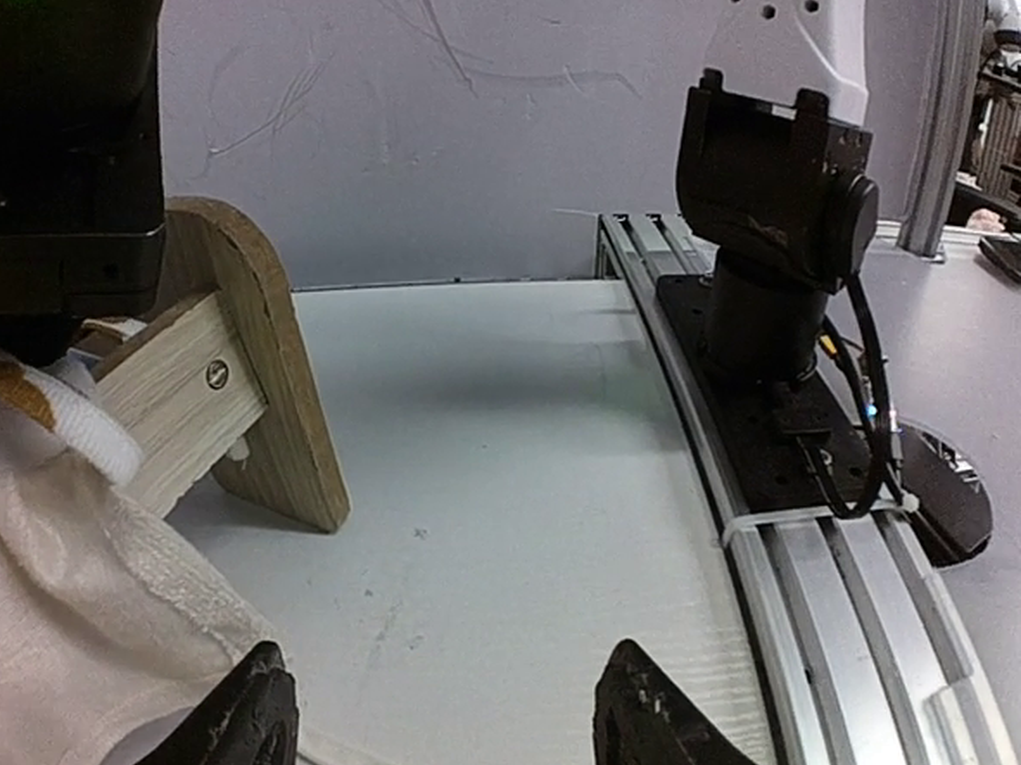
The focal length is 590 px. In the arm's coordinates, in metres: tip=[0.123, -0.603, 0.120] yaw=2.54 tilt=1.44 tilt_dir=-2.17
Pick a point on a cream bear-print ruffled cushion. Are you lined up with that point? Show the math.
Cream bear-print ruffled cushion: pixel (37, 605)
Going straight down, the gripper lands: below the picture
Offset right in the picture ≈ -0.104 m
Offset up in the picture ≈ 0.016 m
Picture right, in the arm's axes = (cos(yaw), sin(yaw)) = (cos(2.54), sin(2.54)) = (-0.824, 0.566)
Picture up, in the arm's axes = (-sin(yaw), cos(yaw)) = (-0.566, -0.824)
Move = offset right * picture right + offset up * picture up = -0.104 * (-0.824, 0.566) + 0.016 * (-0.566, -0.824) = (0.077, -0.072) m
New position = tip + move = (0.123, -0.603) + (0.077, -0.072) = (0.200, -0.675) m
Distance to move = sqrt(0.077^2 + (-0.072)^2) = 0.105 m
Lined up (within 0.02 m)? 0.105 >= 0.02, so no
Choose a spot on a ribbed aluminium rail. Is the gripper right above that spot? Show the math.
Ribbed aluminium rail: pixel (814, 570)
Going straight down, the gripper lands: below the picture
Offset right in the picture ≈ 0.139 m
Offset up in the picture ≈ 0.072 m
Picture right, in the arm's axes = (cos(yaw), sin(yaw)) = (cos(2.54), sin(2.54)) = (-0.824, 0.566)
Picture up, in the arm's axes = (-sin(yaw), cos(yaw)) = (-0.566, -0.824)
Move = offset right * picture right + offset up * picture up = 0.139 * (-0.824, 0.566) + 0.072 * (-0.566, -0.824) = (-0.155, 0.019) m
New position = tip + move = (0.123, -0.603) + (-0.155, 0.019) = (-0.032, -0.584) m
Distance to move = sqrt((-0.155)^2 + 0.019^2) = 0.156 m
Lined up (within 0.02 m)? 0.156 >= 0.02, so no
